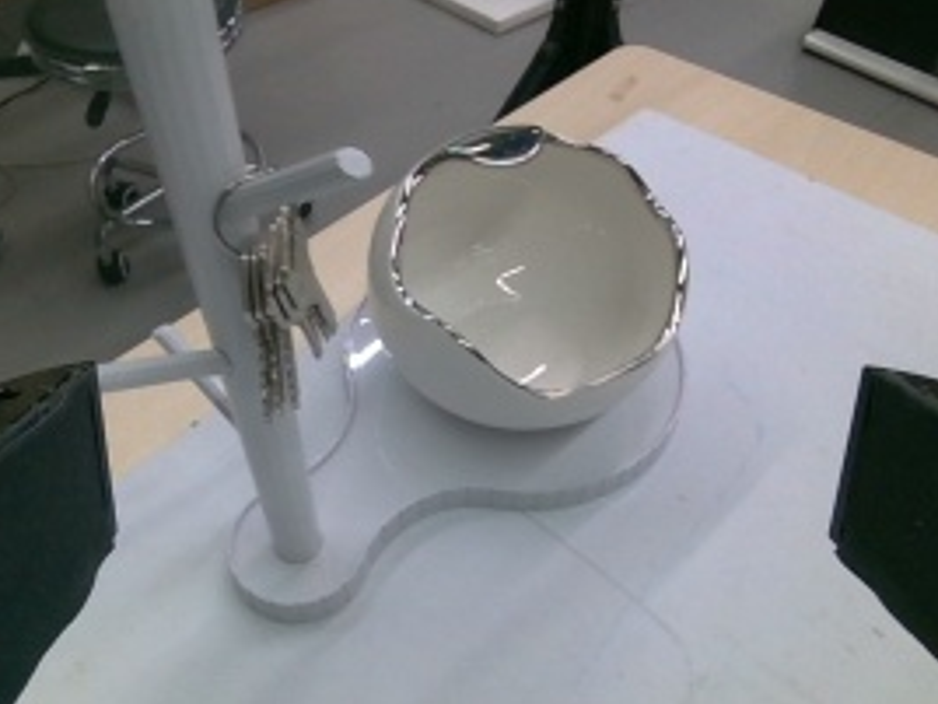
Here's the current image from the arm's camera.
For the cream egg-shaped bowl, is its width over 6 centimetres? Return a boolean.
true
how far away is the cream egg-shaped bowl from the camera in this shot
I'd estimate 36.4 centimetres.
